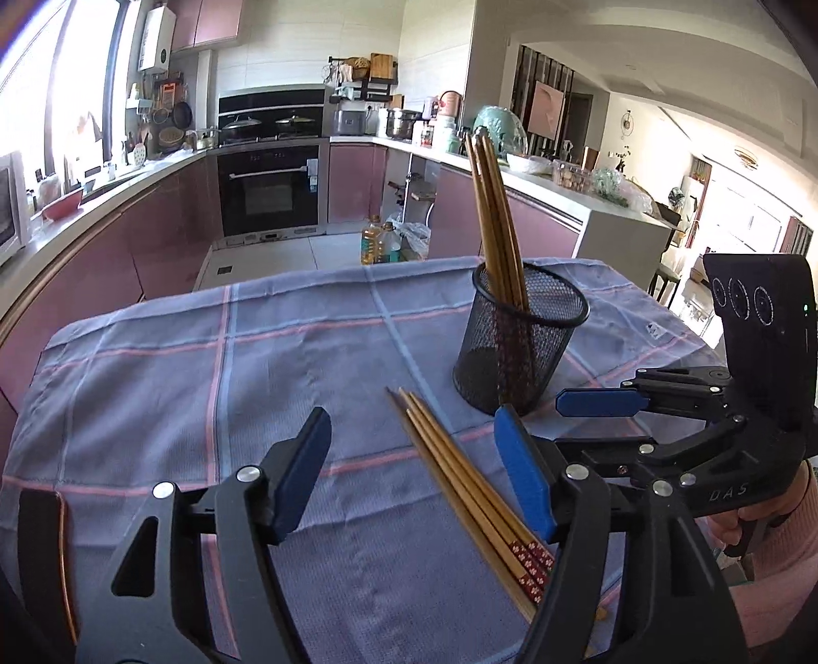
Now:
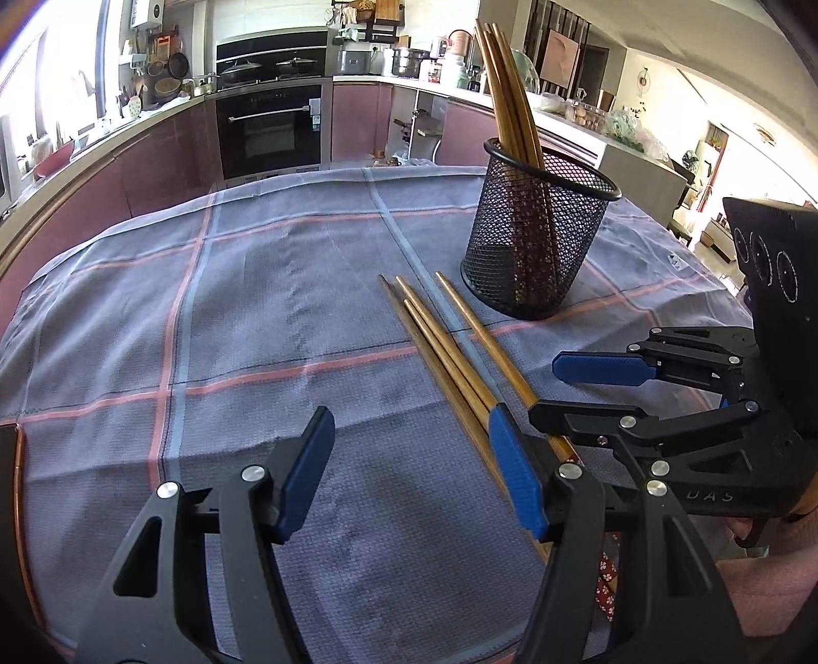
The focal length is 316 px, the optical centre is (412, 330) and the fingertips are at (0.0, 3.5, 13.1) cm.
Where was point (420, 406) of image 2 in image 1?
[422, 497]
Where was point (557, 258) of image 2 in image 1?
[535, 365]
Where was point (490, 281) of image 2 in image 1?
[478, 388]
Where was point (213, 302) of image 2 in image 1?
[246, 408]
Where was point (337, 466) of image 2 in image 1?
[361, 543]
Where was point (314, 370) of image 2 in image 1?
[338, 471]
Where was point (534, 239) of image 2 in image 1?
[514, 355]
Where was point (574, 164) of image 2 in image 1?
[552, 277]
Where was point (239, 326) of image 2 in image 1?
[271, 430]
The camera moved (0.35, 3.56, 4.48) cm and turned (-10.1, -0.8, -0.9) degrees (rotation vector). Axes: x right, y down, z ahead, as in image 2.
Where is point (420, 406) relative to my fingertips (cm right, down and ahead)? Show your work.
In image 1: (422, 497)
Lens distortion: too large to triangulate
Estimated depth ~ 14.5 cm
Right of the camera = (x - centre x) * depth / focal length = (420 - 412) * 14.5 / 316 = 0.4 cm
Down from the camera = (y - centre y) * depth / focal length = (406 - 330) * 14.5 / 316 = 3.5 cm
From the fingertips = (right, down, depth) - fingertips = (0.4, 3.5, 14.5) - (0.0, 3.5, 13.1) = (0.4, 0.0, 1.4) cm
Between the fingers? maybe
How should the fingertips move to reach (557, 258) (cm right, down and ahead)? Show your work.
In image 1: (535, 365)
Lens distortion: too large to triangulate
Estimated depth ~ 16.7 cm
Right of the camera ~ 8.5 cm
Down from the camera ~ -4.2 cm
From the fingertips = (right, down, depth) - fingertips = (8.5, -4.2, 16.7) - (0.0, 3.5, 13.1) = (8.5, -7.7, 3.6) cm
Between the fingers? no
